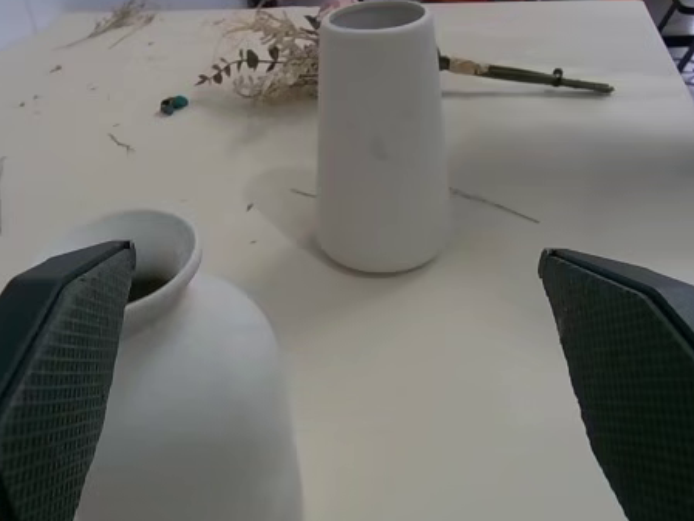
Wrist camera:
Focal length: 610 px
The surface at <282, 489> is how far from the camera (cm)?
19.1 cm.
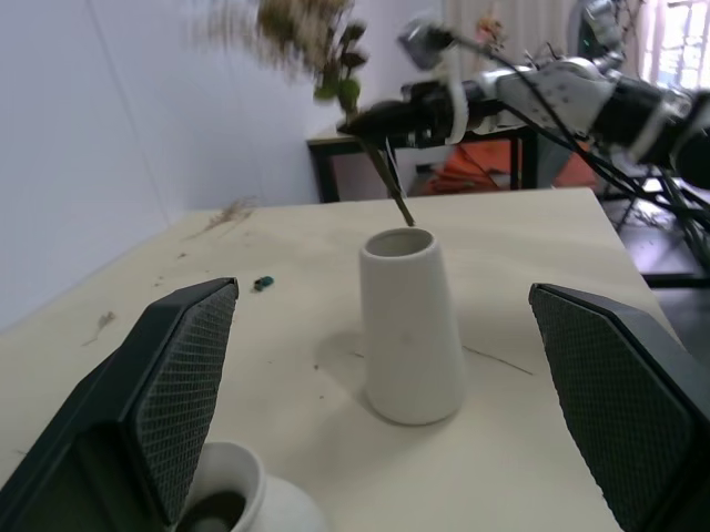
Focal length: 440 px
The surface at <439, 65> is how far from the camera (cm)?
36.7 cm.
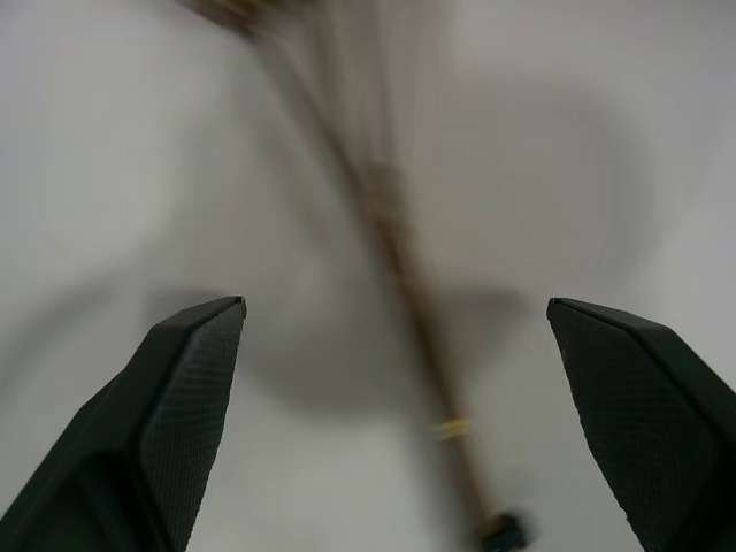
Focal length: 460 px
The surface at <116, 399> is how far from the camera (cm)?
6.2 cm.
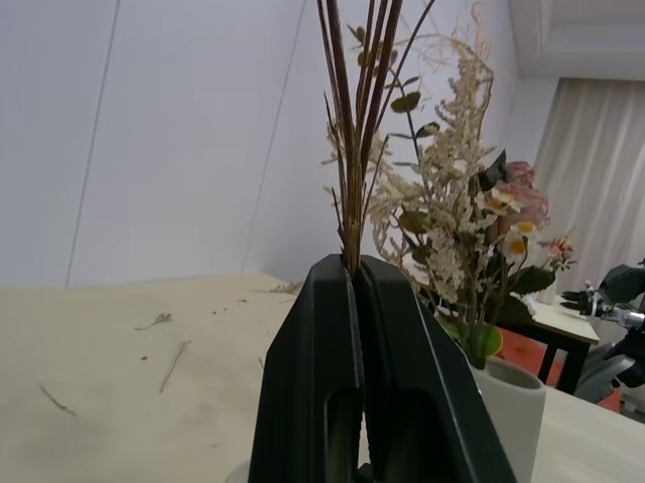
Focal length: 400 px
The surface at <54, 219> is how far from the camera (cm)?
51.1 cm.
